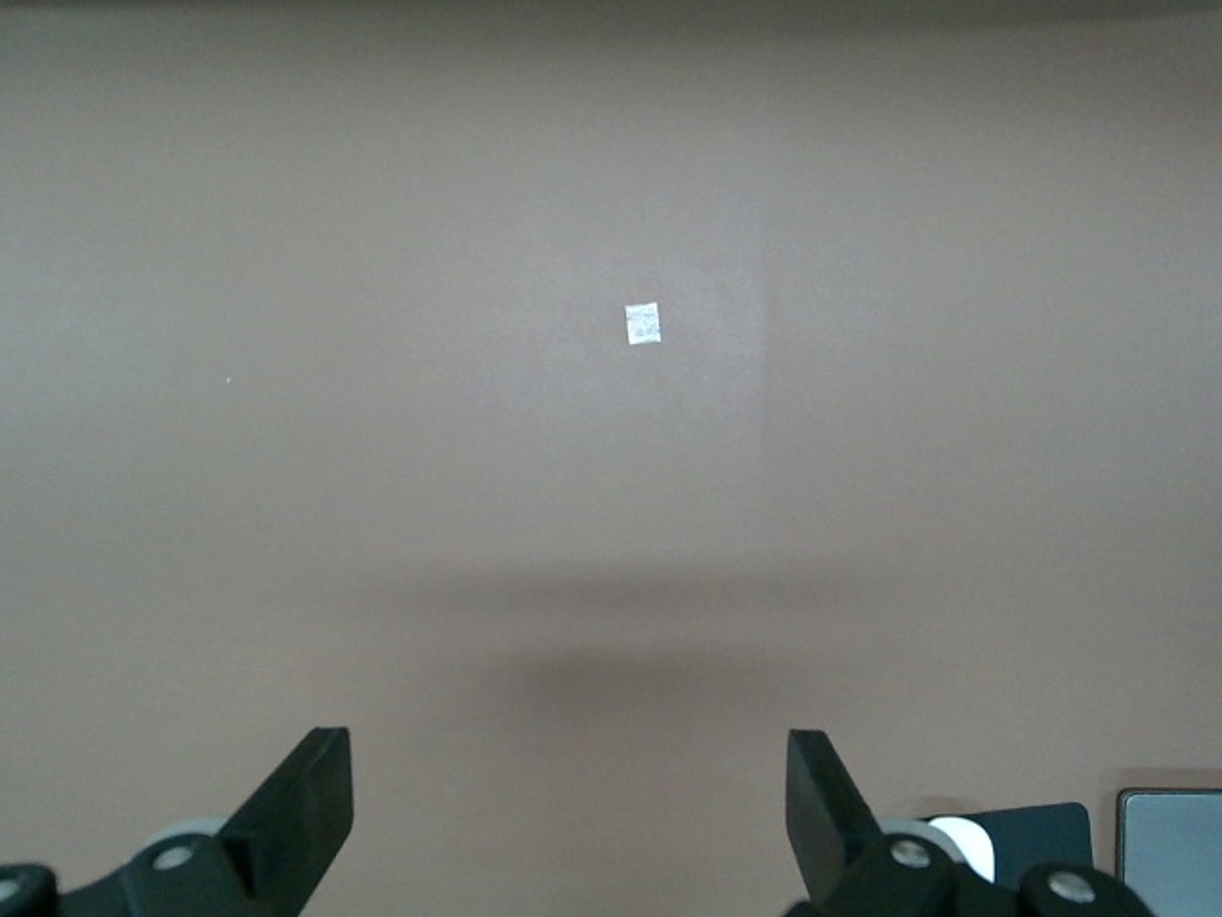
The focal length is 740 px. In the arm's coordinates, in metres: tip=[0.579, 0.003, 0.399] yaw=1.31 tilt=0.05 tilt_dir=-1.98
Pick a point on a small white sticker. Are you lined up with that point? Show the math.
Small white sticker: at (642, 325)
Going straight down, the gripper lands at: (629, 504)
Gap right in the image ≈ 0.012 m
Gap up in the image ≈ 0.136 m
Image right, in the arm's axes = (cos(yaw), sin(yaw)) = (cos(1.31), sin(1.31)) = (0.258, 0.966)
Image up, in the arm's axes = (-sin(yaw), cos(yaw)) = (-0.966, 0.258)
Move = gap right * image right + gap up * image up = 0.012 * (0.258, 0.966) + 0.136 * (-0.966, 0.258) = (-0.128, 0.047) m
Target = tip + move = (0.579, 0.003) + (-0.128, 0.047) = (0.451, 0.050) m
Length of the move = sqrt((-0.128)^2 + 0.047^2) = 0.136 m
Lined up (within 0.02 m)? 0.136 >= 0.02, so no
